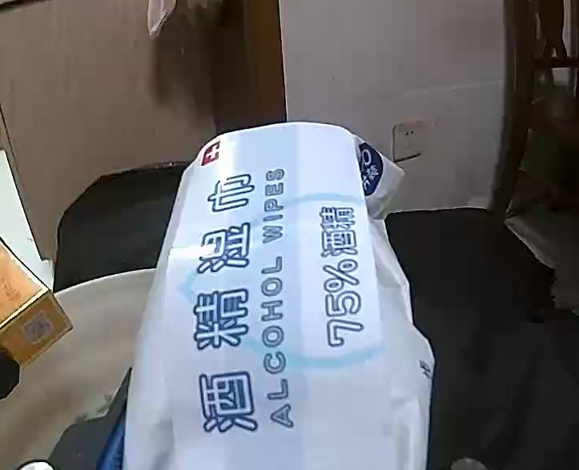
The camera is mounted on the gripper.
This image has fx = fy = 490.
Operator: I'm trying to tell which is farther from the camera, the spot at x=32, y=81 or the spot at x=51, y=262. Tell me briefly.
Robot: The spot at x=51, y=262 is further.
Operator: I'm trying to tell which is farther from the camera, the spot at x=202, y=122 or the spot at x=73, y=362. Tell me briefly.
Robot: The spot at x=202, y=122 is further.
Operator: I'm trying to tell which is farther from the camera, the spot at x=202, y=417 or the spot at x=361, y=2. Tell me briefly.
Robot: The spot at x=361, y=2 is further.
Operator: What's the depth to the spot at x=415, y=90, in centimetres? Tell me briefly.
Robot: Maybe 107.7 cm.
